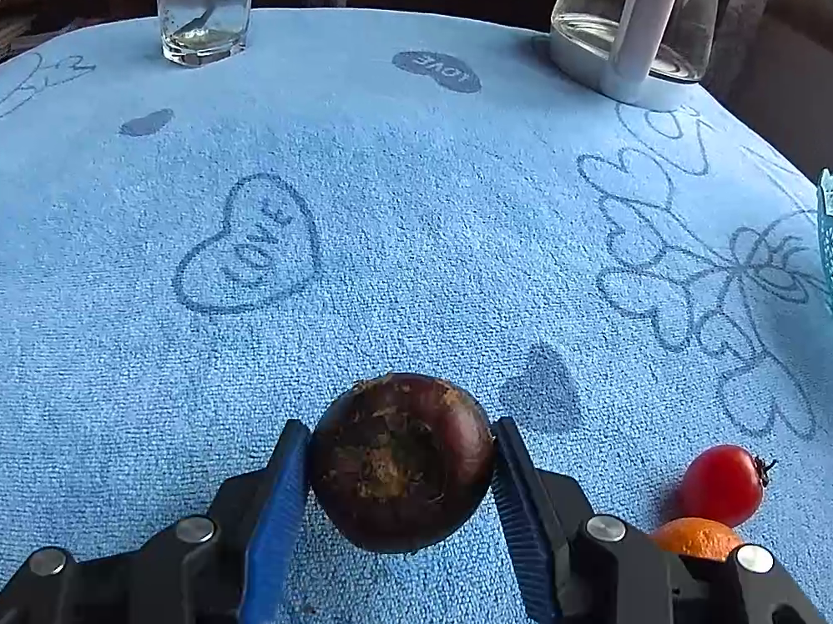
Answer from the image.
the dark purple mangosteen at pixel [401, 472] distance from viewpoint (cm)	10
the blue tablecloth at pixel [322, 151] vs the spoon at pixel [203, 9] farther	spoon
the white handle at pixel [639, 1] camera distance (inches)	11
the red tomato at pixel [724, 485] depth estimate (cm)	13
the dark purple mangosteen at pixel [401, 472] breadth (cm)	4
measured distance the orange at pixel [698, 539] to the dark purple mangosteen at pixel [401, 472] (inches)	3
